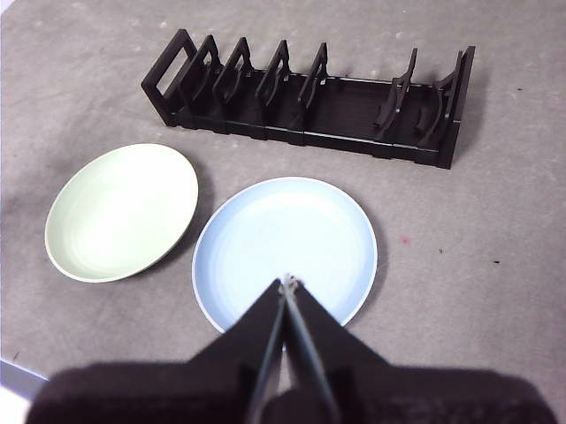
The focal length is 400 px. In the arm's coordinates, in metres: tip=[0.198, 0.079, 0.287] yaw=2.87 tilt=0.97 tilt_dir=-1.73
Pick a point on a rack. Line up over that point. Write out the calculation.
Rack: at (398, 118)
Where the gripper would land: (338, 409)
Gap right in the picture ≈ 0.098 m
Gap up in the picture ≈ 0.325 m
Picture right, in the arm's axes = (cos(yaw), sin(yaw)) = (cos(2.87), sin(2.87)) = (-0.963, 0.268)
Picture up, in the arm's axes = (-sin(yaw), cos(yaw)) = (-0.268, -0.963)
Move = gap right × picture right + gap up × picture up = 0.098 × (-0.963, 0.268) + 0.325 × (-0.268, -0.963) = (-0.181, -0.287) m
Goal = tip + move = (0.198, 0.079) + (-0.181, -0.287) = (0.017, -0.208) m
Length of the move = √((-0.181)² + (-0.287)²) = 0.339 m
Lined up to begin with (within 0.02 m)? 0.339 ≥ 0.02, so no
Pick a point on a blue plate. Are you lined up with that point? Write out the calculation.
Blue plate: at (289, 225)
Where the gripper would land: (338, 409)
Gap right in the picture ≈ -0.043 m
Gap up in the picture ≈ 0.193 m
Picture right, in the arm's axes = (cos(yaw), sin(yaw)) = (cos(2.87), sin(2.87)) = (-0.963, 0.268)
Picture up, in the arm's axes = (-sin(yaw), cos(yaw)) = (-0.268, -0.963)
Move = gap right × picture right + gap up × picture up = -0.043 × (-0.963, 0.268) + 0.193 × (-0.268, -0.963) = (-0.010, -0.197) m
Goal = tip + move = (0.198, 0.079) + (-0.010, -0.197) = (0.188, -0.118) m
Length of the move = √((-0.010)² + (-0.197)²) = 0.197 m
Lined up (within 0.02 m)? 0.197 ≥ 0.02, so no
